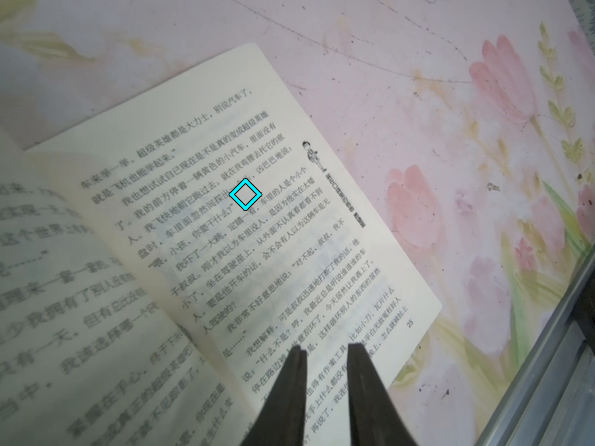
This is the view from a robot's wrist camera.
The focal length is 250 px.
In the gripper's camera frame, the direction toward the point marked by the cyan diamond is up.
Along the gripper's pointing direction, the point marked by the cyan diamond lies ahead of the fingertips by 0.07 m.
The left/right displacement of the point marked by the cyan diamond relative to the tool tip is 0.05 m left.
